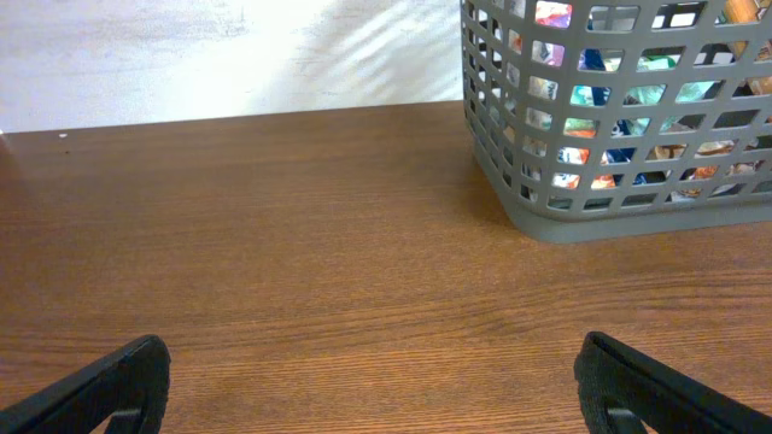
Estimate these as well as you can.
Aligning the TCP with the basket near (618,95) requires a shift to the right.
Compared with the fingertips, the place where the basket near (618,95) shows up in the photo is higher.
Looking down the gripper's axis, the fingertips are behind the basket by 7.1 in.
